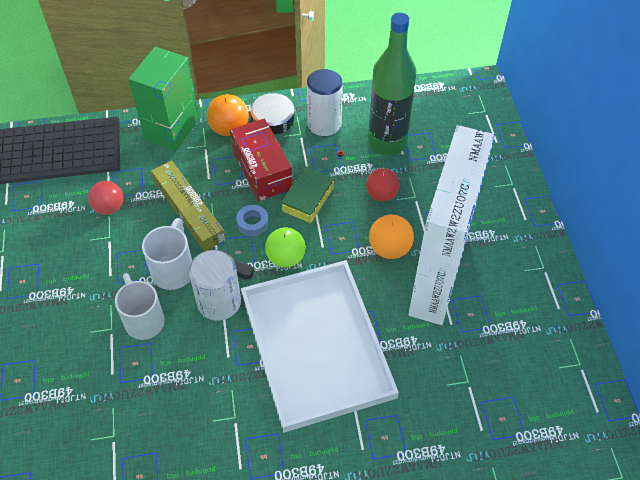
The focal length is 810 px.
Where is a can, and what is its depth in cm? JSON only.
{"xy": [324, 102], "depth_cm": 148.4}
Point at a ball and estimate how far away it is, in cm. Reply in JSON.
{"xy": [105, 197], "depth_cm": 141.6}
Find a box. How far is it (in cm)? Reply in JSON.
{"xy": [164, 98], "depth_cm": 142.7}
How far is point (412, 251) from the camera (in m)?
1.418
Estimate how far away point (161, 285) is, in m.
1.367
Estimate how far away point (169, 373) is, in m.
1.288
